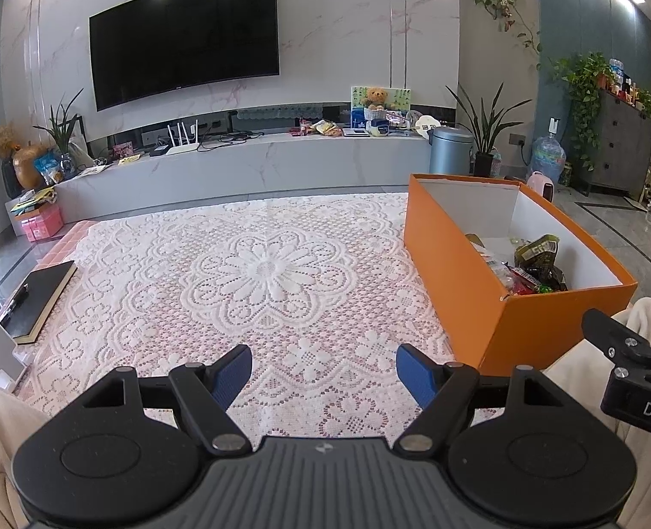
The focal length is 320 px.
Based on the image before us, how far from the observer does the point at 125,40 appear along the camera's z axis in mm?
1272

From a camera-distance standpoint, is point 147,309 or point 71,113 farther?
point 71,113

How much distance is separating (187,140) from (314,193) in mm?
878

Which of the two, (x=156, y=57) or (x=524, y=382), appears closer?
(x=524, y=382)

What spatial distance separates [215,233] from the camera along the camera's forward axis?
55.7 centimetres

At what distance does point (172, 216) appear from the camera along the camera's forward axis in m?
0.63

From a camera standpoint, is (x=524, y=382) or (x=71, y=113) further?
(x=71, y=113)

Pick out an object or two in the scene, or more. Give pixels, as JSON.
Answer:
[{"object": "lace-covered bench", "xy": [262, 267]}]

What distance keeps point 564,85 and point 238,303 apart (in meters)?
2.90

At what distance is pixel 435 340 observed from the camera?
33.9 centimetres

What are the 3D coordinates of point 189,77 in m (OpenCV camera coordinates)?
(-0.794, -1.106, 1.518)

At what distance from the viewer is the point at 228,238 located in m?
0.54

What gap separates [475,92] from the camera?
1.84 m

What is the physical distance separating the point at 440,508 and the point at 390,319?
1.088 feet

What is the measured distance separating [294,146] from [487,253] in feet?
4.86

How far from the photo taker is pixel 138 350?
12.75 inches

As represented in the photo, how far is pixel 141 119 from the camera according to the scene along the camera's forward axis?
5.497 ft

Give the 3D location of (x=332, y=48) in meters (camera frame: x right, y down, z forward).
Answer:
(0.048, -1.309, 1.611)
